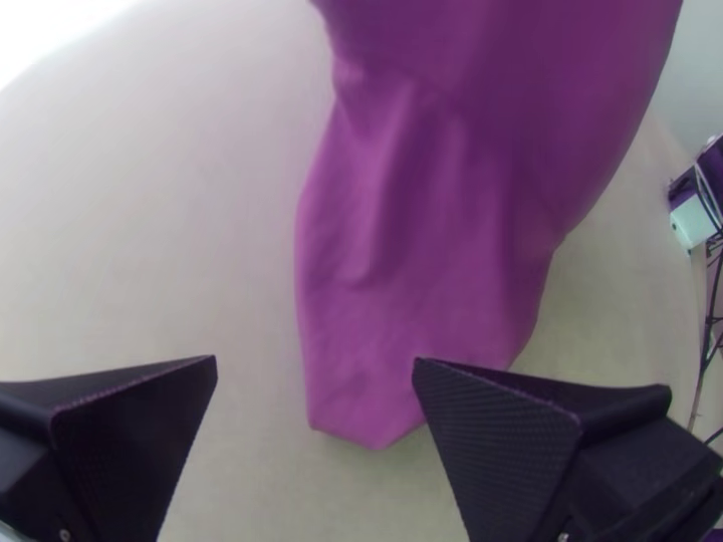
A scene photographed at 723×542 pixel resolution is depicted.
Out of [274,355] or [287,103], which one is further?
[287,103]

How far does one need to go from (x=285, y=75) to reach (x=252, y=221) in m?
0.12

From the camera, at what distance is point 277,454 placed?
0.14 m

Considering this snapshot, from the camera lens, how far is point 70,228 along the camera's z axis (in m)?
0.15

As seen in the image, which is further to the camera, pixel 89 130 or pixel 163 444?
pixel 89 130

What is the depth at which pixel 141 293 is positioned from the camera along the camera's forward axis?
0.15 metres

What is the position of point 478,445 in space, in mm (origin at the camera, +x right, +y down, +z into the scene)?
(30, 42, 74)

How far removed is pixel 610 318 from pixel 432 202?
0.574 ft

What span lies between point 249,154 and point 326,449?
164 mm

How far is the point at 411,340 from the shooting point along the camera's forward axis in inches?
5.23

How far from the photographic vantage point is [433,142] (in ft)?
0.45

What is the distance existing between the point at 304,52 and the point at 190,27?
0.393 ft

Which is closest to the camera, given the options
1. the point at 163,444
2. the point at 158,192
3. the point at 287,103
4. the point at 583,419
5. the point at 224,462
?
the point at 583,419

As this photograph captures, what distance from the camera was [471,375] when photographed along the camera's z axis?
0.262 feet

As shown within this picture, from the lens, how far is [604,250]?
0.725 feet

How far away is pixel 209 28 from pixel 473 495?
356 mm

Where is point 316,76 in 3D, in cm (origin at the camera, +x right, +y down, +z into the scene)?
(-2.8, -14.1, 22.2)

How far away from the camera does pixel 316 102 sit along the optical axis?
8.34 inches

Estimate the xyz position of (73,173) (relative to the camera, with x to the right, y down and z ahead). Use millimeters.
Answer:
(-184, -66, 161)

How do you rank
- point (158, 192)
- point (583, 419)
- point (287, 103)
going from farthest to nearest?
point (287, 103) → point (158, 192) → point (583, 419)

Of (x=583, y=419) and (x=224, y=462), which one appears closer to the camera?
(x=583, y=419)

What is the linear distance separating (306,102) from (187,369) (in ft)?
0.62

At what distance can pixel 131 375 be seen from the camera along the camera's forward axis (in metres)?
0.06
